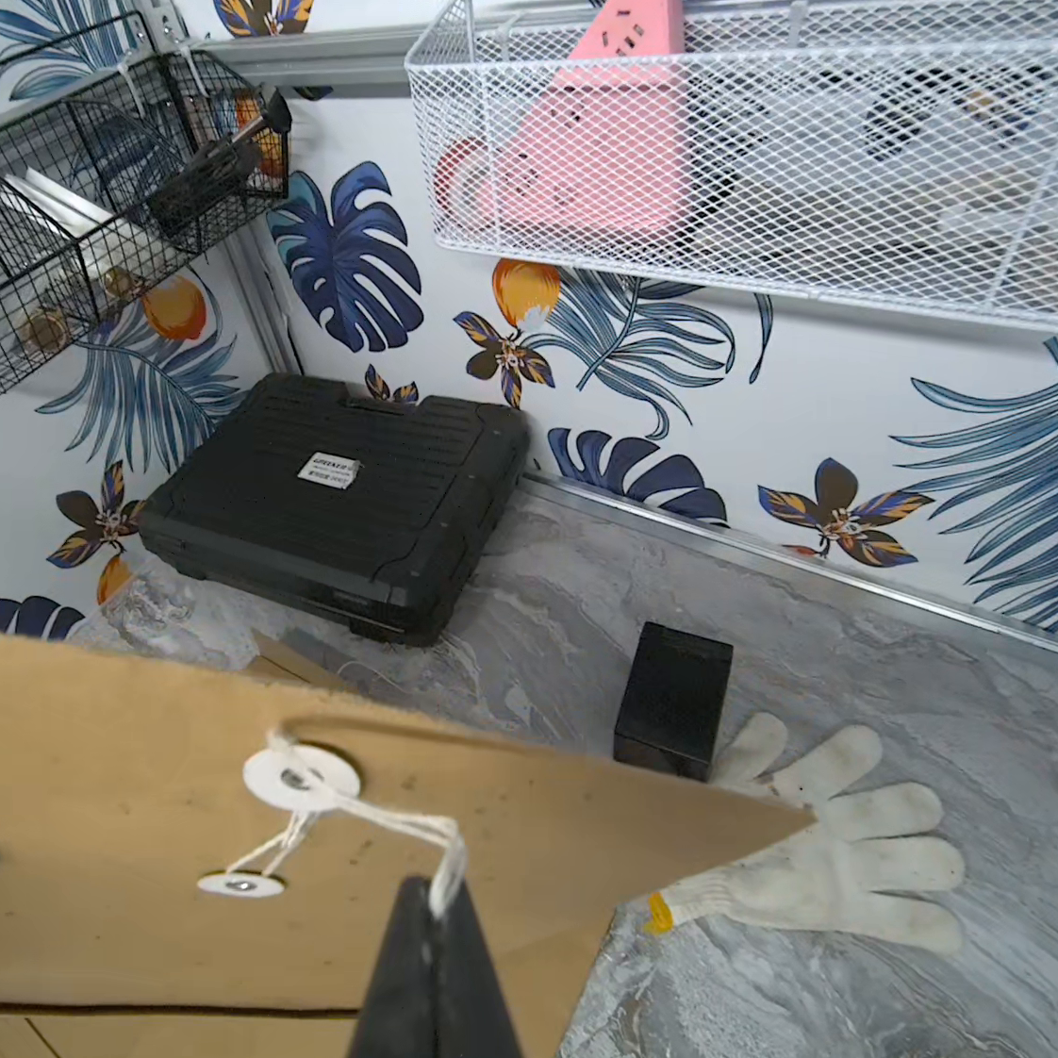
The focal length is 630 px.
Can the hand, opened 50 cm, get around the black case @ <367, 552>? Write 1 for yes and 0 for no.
1
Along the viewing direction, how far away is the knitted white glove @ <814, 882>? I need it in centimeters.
42.7 cm
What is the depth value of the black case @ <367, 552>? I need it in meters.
0.594 m
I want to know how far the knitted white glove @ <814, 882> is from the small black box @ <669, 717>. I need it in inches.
5.2 in
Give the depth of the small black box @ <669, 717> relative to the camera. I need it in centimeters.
47.5 cm
